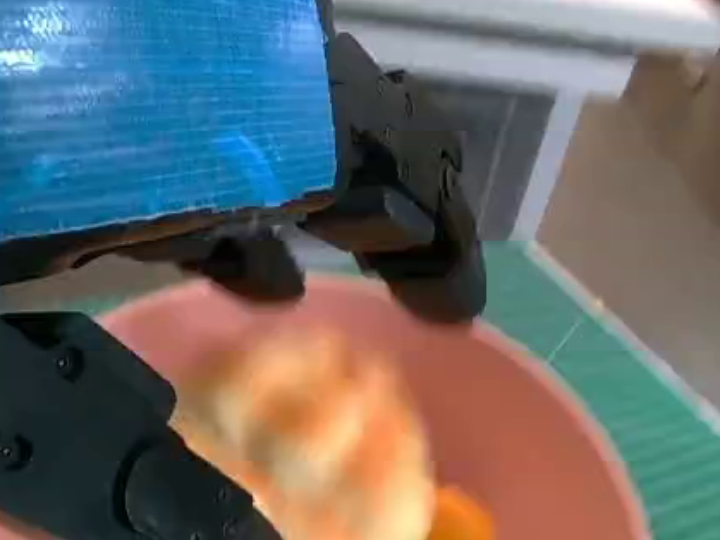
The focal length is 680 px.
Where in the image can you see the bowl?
[559,453]

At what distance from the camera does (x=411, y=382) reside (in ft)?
0.912

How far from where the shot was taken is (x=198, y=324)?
0.822 feet

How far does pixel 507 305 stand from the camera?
0.429 m

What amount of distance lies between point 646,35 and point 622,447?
69.8cm

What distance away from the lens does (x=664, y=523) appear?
305 millimetres

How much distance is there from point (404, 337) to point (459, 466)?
2.21 inches

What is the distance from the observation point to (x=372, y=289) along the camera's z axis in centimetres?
27.9

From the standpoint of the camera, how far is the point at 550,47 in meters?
0.919

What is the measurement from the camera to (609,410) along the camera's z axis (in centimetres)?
36.2

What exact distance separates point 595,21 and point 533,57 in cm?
8.9

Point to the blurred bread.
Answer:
[310,470]

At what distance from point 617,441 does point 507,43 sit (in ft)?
2.306

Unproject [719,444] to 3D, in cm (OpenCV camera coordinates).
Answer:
(18.6, 9.1, 35.1)

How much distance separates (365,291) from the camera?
27.7 centimetres

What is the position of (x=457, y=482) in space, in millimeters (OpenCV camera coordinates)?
(39, 85, 269)
